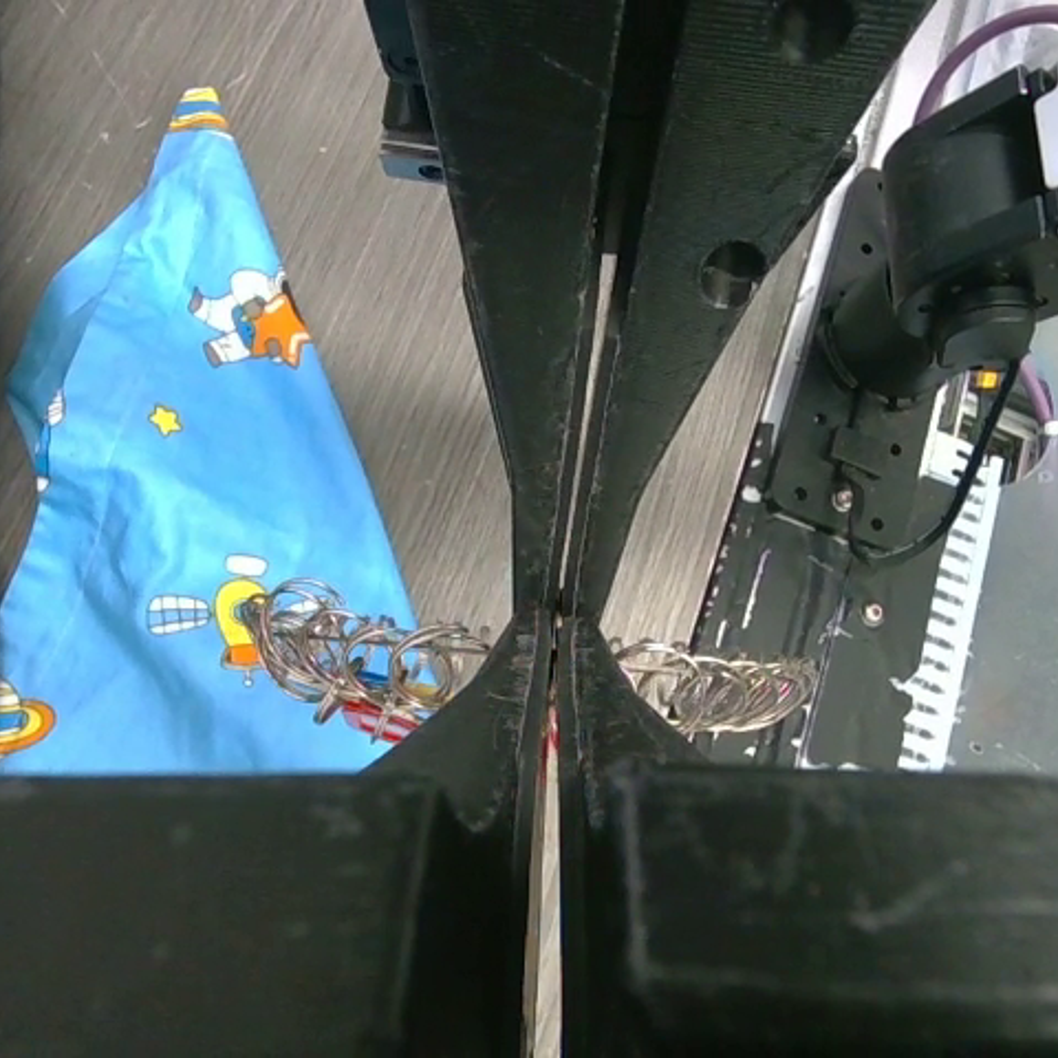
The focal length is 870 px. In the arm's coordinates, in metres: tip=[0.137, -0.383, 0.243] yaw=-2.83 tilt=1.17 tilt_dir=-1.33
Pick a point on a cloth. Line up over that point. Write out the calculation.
Cloth: at (199, 474)
Going straight down, the gripper lands at: (462, 719)
Offset right in the picture: about -0.110 m
Offset up in the picture: about 0.090 m
Picture right, in the arm's axes = (cos(yaw), sin(yaw)) = (cos(-2.83), sin(-2.83)) = (-0.952, -0.307)
Picture up, in the arm's axes = (-sin(yaw), cos(yaw)) = (0.307, -0.952)
Move = offset right * picture right + offset up * picture up = -0.110 * (-0.952, -0.307) + 0.090 * (0.307, -0.952) = (0.132, -0.052) m
Goal = tip + move = (0.137, -0.383) + (0.132, -0.052) = (0.269, -0.435) m
Distance to move = sqrt(0.132^2 + (-0.052)^2) = 0.142 m
Already lined up (within 0.02 m)? 0.142 >= 0.02, so no
